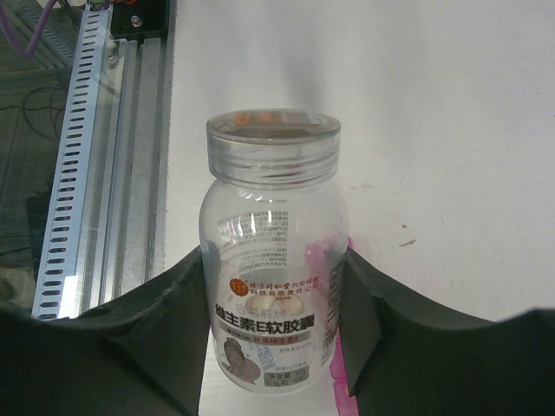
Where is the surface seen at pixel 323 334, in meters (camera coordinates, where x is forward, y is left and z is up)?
(0.115, -0.015, -0.043)

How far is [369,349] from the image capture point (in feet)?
0.293

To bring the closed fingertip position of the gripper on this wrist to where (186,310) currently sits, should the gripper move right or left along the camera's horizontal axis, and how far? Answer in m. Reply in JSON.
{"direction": "left", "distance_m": 0.026}

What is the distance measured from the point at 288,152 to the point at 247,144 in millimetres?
10

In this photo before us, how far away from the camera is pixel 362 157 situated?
0.342m

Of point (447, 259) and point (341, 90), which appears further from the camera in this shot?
point (341, 90)

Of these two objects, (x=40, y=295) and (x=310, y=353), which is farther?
(x=40, y=295)

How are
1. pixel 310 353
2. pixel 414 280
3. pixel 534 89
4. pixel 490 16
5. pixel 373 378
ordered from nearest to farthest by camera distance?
pixel 373 378, pixel 310 353, pixel 414 280, pixel 534 89, pixel 490 16

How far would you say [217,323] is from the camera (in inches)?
4.61

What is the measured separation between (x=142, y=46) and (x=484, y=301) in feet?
1.523

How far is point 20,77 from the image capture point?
16.42 inches

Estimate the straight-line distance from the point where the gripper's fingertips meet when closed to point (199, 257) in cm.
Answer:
3.8

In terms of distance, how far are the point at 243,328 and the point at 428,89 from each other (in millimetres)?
352

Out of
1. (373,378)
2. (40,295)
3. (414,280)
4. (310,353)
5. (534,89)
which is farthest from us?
(534,89)

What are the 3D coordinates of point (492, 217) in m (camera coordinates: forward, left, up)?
(0.314, -0.200, -0.007)

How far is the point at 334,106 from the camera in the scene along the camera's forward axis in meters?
0.363

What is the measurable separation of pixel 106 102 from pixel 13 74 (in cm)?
14.3

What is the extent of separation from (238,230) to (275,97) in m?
0.308

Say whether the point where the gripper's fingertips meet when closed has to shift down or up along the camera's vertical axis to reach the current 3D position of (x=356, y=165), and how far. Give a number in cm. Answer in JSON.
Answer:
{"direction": "up", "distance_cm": 6.2}

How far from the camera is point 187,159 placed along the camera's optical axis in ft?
1.164

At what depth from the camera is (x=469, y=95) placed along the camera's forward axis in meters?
0.357

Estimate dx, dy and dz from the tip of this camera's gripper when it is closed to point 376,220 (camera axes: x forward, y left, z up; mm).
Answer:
(172, -95, 8)

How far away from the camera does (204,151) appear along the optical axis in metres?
0.356

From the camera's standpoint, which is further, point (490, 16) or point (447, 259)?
point (490, 16)

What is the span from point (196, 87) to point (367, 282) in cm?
34.8

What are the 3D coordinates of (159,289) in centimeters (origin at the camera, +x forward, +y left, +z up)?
(9.3, 3.3, -2.2)

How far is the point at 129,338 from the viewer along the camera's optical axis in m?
0.062
